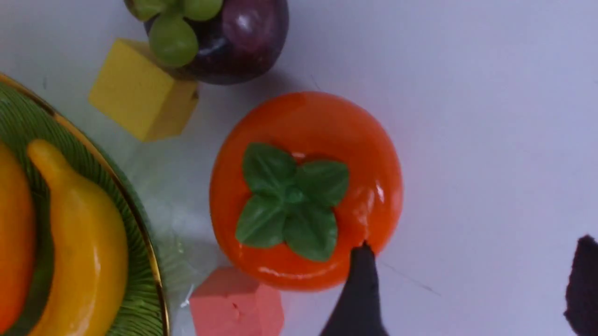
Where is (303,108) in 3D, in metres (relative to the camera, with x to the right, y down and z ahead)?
(-0.002, -0.027, 0.172)

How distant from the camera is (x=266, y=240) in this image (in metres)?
0.173

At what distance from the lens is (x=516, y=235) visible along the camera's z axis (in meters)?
0.210

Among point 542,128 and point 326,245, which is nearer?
point 326,245

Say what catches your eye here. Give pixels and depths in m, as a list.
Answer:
- persimmon (306,188): 0.169 m

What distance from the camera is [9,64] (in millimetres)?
258

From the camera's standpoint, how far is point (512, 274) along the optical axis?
21.4cm

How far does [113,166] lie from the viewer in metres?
0.229

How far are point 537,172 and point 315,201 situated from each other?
0.113 metres

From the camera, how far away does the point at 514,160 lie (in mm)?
205

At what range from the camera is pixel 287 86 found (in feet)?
0.732

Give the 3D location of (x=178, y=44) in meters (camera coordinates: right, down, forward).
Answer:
(-0.052, -0.053, 0.172)

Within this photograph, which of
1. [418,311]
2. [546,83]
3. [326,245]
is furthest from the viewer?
[418,311]

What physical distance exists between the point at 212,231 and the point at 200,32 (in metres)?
0.119

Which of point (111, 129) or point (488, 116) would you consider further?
point (111, 129)

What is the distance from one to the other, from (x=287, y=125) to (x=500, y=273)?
13.4 centimetres

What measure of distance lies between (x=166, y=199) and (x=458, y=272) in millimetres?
168

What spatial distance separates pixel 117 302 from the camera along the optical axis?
0.767ft
